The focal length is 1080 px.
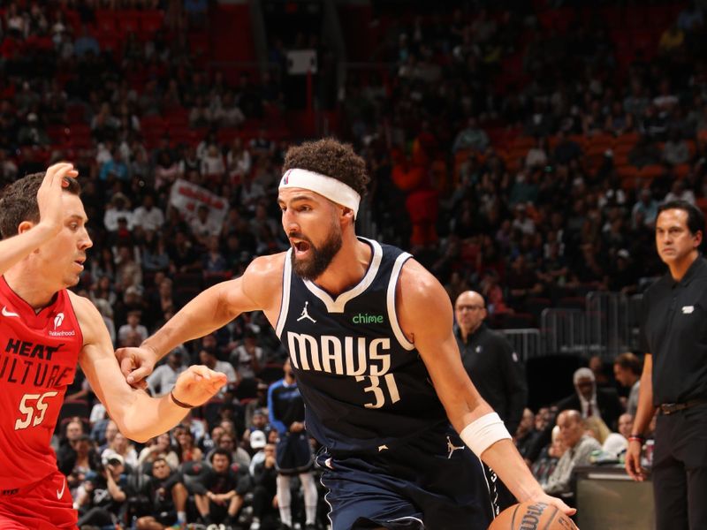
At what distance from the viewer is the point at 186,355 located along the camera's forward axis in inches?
566

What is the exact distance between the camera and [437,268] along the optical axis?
16594 mm

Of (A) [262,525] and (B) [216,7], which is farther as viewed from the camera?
(B) [216,7]

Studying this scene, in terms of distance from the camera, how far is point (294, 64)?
2323 centimetres

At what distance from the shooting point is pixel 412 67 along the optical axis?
910 inches

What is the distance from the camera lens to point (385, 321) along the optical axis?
164 inches

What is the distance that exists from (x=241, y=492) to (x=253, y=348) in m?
3.01

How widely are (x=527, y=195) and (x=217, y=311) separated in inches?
576

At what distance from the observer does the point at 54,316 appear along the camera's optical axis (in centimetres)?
407

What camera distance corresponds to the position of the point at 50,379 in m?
4.00

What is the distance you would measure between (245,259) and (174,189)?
2.36m

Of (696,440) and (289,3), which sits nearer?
(696,440)

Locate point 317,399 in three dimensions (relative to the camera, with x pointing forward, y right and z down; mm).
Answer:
(4332, -143, 540)

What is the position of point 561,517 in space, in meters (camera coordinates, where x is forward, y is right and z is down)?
(3.79, 0.73, 0.88)

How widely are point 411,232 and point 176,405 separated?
14703mm

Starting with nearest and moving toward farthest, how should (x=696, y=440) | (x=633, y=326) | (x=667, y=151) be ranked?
1. (x=696, y=440)
2. (x=633, y=326)
3. (x=667, y=151)

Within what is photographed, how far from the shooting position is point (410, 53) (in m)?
23.8

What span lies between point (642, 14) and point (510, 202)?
744 centimetres

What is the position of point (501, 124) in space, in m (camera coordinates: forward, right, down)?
(22.05, 3.02, -2.87)

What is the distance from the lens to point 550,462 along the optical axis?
431 inches

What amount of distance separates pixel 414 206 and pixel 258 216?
260cm

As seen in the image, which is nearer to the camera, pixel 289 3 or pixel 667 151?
pixel 667 151

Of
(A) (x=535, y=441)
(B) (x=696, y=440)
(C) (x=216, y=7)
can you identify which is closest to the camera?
(B) (x=696, y=440)
